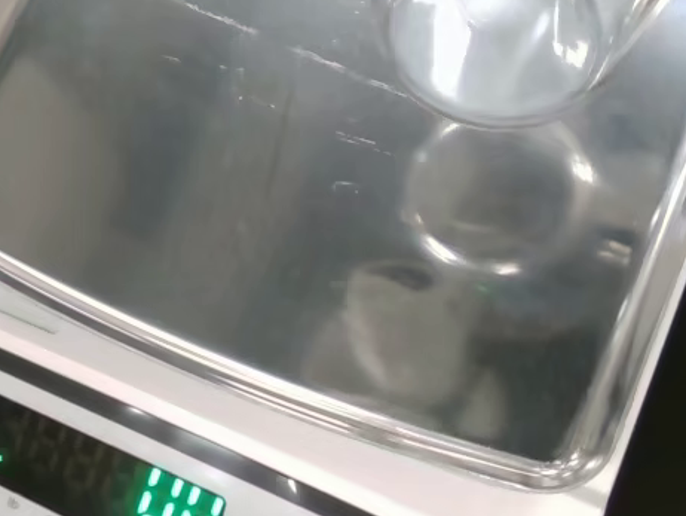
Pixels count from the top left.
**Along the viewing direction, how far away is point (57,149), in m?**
Roughly 0.228 m from the viewpoint.

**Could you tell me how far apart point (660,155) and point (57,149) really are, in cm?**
Around 14.4 cm.

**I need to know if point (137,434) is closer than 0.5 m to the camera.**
Yes

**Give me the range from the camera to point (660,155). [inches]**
8.2 in or so.

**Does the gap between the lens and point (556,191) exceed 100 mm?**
Yes

